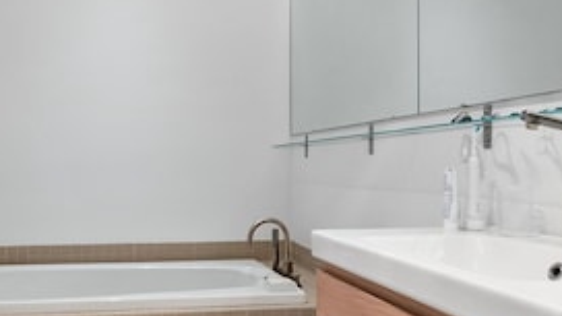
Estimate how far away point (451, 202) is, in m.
1.514
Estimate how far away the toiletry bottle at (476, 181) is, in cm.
147.2
